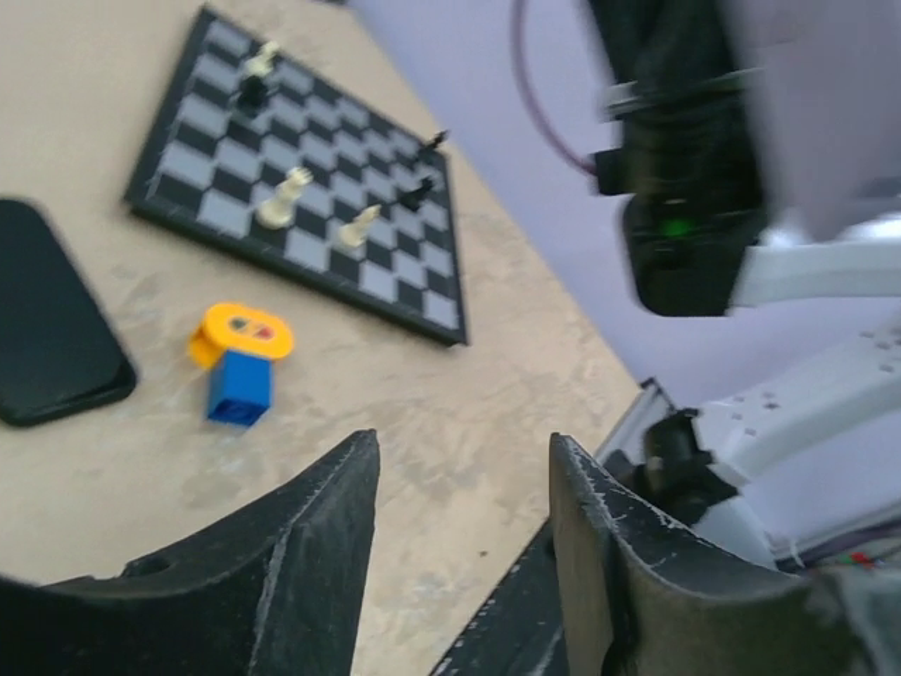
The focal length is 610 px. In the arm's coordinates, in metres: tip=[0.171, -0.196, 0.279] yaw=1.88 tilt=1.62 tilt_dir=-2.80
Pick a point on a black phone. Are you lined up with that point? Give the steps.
Black phone: at (52, 369)
Going straight down, the gripper lands: below the image
Offset right in the image ≈ -0.107 m
Offset up in the image ≈ 0.143 m
Image right, in the arm's axes = (cos(yaw), sin(yaw)) = (cos(1.88), sin(1.88)) = (-0.304, 0.953)
Image up, in the arm's axes = (-sin(yaw), cos(yaw)) = (-0.953, -0.304)
Move = offset right · image right + offset up · image up = -0.107 · (-0.304, 0.953) + 0.143 · (-0.953, -0.304) = (-0.104, -0.145) m
Goal = tip + move = (0.171, -0.196) + (-0.104, -0.145) = (0.067, -0.341) m
Distance to move = √((-0.104)² + (-0.145)²) = 0.178 m
Lined up (within 0.02 m)? 0.178 ≥ 0.02, so no
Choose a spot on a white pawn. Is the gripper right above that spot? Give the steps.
White pawn: at (276, 210)
Going straight down, the gripper lands: below the image
Offset right in the image ≈ -0.037 m
Offset up in the image ≈ 0.346 m
Image right, in the arm's axes = (cos(yaw), sin(yaw)) = (cos(1.88), sin(1.88)) = (-0.304, 0.953)
Image up, in the arm's axes = (-sin(yaw), cos(yaw)) = (-0.953, -0.304)
Move = offset right · image right + offset up · image up = -0.037 · (-0.304, 0.953) + 0.346 · (-0.953, -0.304) = (-0.318, -0.140) m
Goal = tip + move = (0.171, -0.196) + (-0.318, -0.140) = (-0.147, -0.336) m
Distance to move = √((-0.318)² + (-0.140)²) = 0.347 m
Lined up (within 0.02 m)? 0.347 ≥ 0.02, so no
